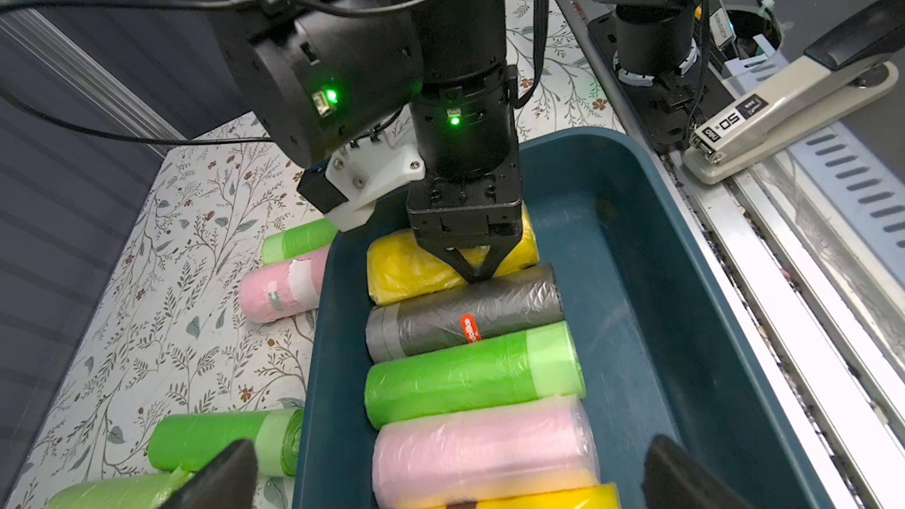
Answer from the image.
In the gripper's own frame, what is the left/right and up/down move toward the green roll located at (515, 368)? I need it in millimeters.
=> Right: 42 millimeters / down: 90 millimeters.
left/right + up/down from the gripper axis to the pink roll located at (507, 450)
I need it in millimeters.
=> Right: 33 millimeters / down: 106 millimeters.
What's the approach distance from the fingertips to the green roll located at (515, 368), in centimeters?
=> 11.8 centimeters.
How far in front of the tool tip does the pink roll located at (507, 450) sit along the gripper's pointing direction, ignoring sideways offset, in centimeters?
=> 7.8 centimeters.
